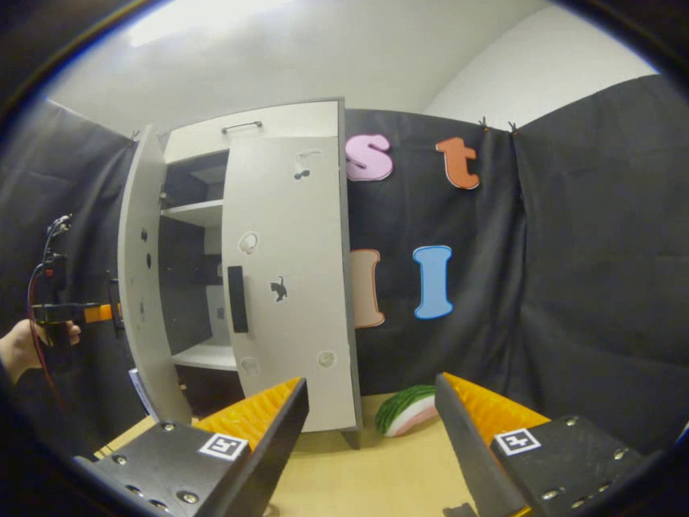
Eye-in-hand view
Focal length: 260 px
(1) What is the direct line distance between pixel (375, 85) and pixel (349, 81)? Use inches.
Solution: 9.7 in
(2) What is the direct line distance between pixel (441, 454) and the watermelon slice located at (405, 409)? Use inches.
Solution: 8.3 in
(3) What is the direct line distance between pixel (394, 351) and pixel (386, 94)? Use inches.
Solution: 99.3 in
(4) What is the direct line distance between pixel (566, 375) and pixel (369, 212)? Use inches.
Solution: 41.7 in
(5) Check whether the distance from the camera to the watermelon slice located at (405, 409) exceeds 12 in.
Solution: Yes
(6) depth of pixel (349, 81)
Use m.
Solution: 1.825 m
